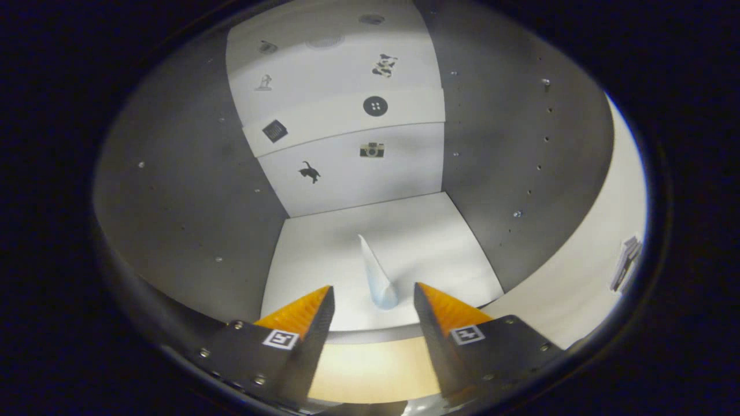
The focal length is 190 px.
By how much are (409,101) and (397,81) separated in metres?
0.05

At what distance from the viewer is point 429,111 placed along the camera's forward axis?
27.7cm

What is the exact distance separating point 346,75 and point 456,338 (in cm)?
36.8

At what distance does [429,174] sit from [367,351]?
1.760 feet

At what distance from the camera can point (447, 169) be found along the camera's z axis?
0.34 metres

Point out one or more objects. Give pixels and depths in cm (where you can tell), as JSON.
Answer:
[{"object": "white cabinet floor", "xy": [428, 231], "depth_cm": 29.6}, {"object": "open cabinet", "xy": [191, 190]}]

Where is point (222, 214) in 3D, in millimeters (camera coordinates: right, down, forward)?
(-205, -2, 195)

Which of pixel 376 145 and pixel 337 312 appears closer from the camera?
pixel 337 312

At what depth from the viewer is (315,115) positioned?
0.873ft

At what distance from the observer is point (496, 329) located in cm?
6.3

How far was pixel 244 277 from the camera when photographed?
21.0 cm

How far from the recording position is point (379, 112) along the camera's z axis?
0.907ft

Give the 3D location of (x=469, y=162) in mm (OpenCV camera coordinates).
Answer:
(141, -91, 246)

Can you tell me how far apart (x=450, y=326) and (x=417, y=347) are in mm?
453

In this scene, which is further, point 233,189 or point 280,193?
point 280,193

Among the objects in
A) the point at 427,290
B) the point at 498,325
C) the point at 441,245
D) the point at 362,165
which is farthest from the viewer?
the point at 362,165

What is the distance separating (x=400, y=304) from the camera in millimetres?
213

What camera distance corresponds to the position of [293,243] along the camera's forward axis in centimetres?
31.6
